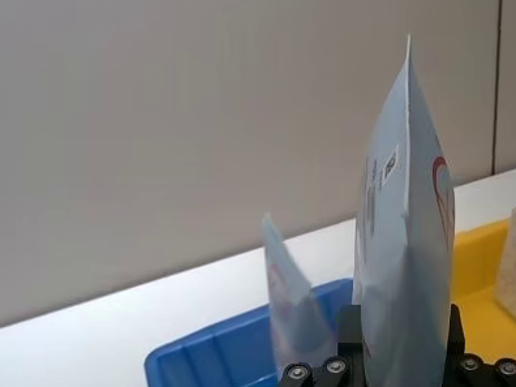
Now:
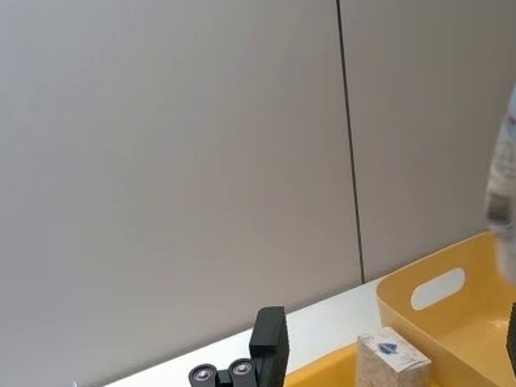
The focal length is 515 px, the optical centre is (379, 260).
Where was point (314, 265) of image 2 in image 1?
[448, 150]
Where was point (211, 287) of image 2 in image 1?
[350, 163]
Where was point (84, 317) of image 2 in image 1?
[237, 180]
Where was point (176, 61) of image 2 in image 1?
out of view
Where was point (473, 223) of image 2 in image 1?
out of view
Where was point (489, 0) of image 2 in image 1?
out of view
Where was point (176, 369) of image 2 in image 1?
[315, 240]
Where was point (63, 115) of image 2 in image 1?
out of view
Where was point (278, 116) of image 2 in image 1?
out of view
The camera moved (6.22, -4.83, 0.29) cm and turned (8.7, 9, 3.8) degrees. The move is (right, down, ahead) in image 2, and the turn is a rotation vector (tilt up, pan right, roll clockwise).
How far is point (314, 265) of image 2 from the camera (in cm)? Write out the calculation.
Match in image 1: (448, 150)
Lens distortion: small
Corrected for the turn = (448, 150) rotated by (-8.7, -9, -3.8) degrees = (361, 229)
Parallax in x = 361 - 314 = 47 px
Pixels from centre = 361 - 379 = -18 px
Depth = (focal length * move right - pixels from centre * move ahead) / parallax = (515 * 6.22 - (-18) * 0.29) / 47 = (3203.3 - (-5.22)) / 47 = 3208.52 / 47 = 68.3 cm
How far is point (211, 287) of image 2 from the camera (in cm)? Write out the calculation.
Match in image 1: (350, 163)
Lens distortion: small
Corrected for the turn = (350, 163) rotated by (-8.7, -9, -3.8) degrees = (265, 246)
Parallax in x = 265 - 211 = 54 px
Pixels from centre = 265 - 379 = -114 px
Depth = (focal length * move right - pixels from centre * move ahead) / parallax = (515 * 6.22 - (-114) * 0.29) / 54 = (3203.3 - (-33.06)) / 54 = 3236.36 / 54 = 59.9 cm
